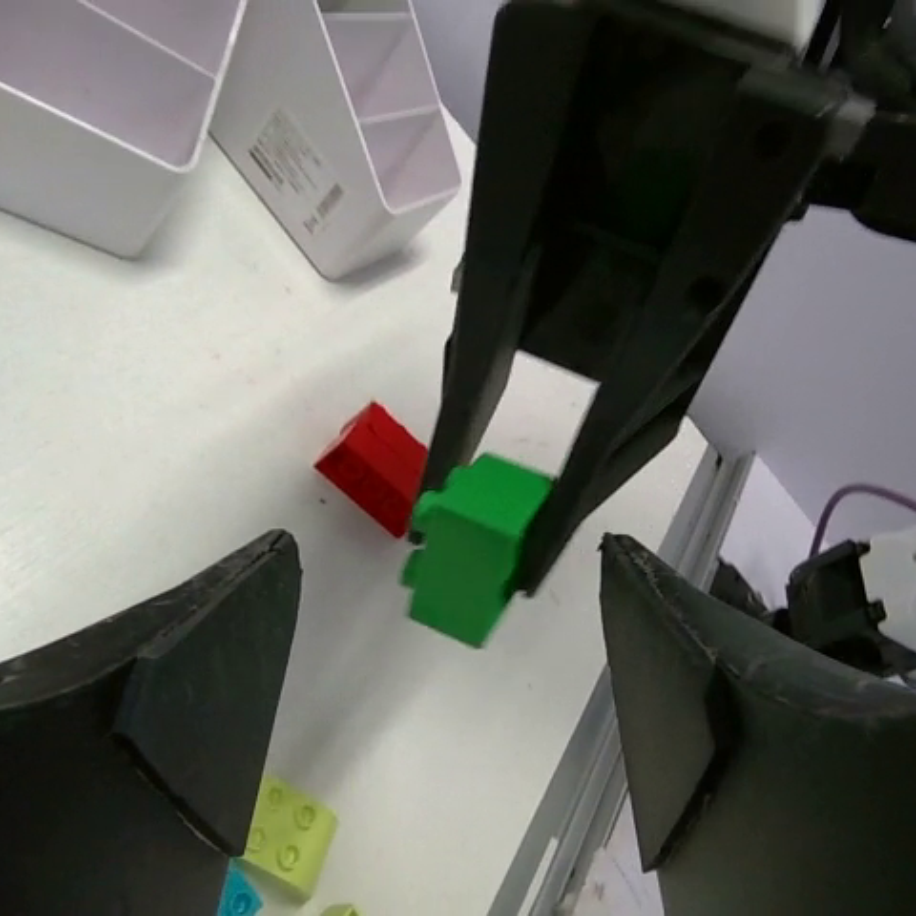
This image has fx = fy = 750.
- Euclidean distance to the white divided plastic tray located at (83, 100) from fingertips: 336 mm
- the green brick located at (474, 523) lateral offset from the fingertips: right by 5 mm
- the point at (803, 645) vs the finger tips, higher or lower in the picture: lower
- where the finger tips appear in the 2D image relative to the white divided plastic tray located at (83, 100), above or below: below
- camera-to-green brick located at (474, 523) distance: 157 mm
